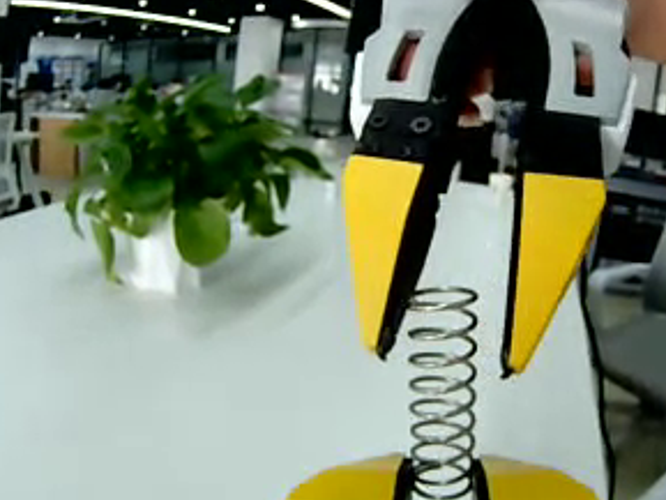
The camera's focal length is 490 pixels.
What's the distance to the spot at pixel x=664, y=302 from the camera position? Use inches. 51.2 in
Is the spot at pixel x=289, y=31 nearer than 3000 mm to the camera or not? No
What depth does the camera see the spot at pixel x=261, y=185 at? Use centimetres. 68.5 cm
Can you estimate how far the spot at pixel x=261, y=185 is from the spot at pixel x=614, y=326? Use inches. 47.5 in
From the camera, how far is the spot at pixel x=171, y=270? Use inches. 25.5 in
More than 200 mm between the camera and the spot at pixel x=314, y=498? No
